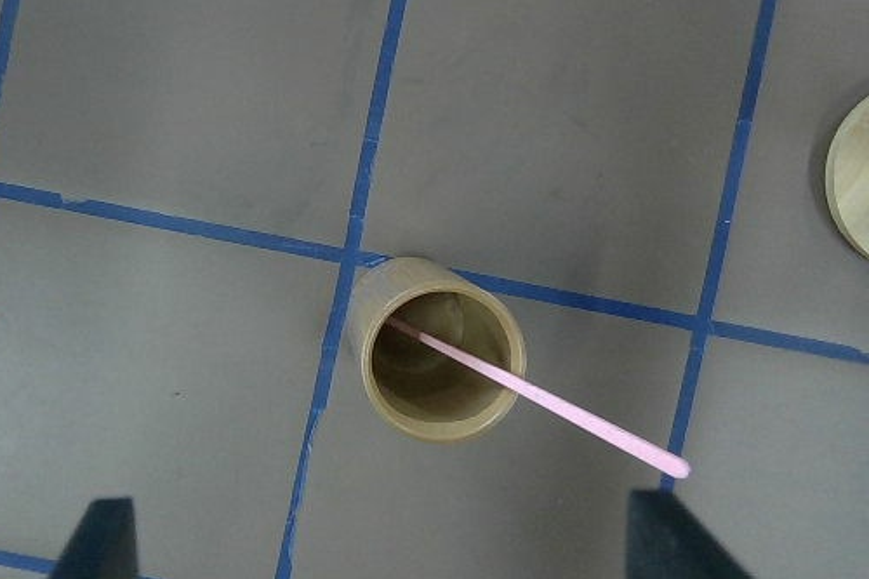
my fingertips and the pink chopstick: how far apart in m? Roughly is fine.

0.23 meters

